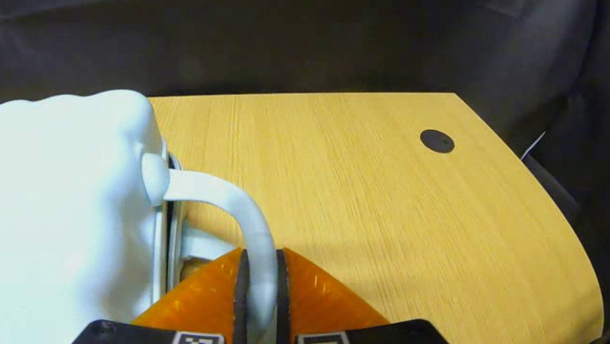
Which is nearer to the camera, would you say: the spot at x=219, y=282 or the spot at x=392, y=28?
the spot at x=219, y=282
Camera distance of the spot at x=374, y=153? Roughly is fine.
around 402 millimeters
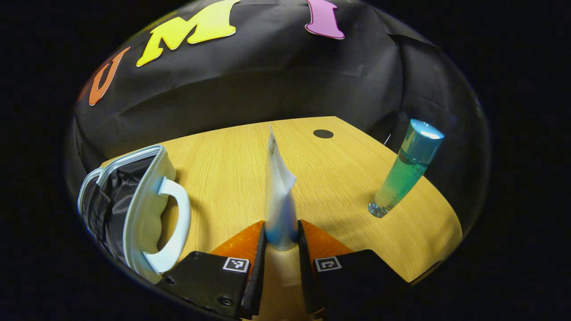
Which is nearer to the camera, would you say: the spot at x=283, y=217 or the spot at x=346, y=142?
the spot at x=283, y=217
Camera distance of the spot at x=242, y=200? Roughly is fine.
around 192 millimeters
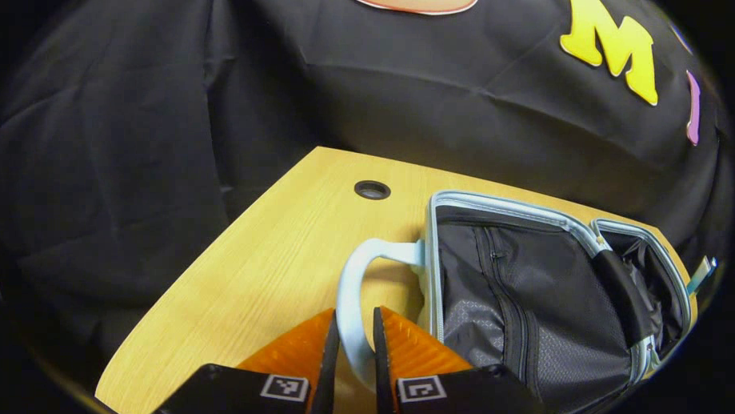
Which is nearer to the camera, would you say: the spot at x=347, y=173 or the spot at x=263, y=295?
the spot at x=263, y=295
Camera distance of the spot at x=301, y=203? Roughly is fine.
around 327 millimeters
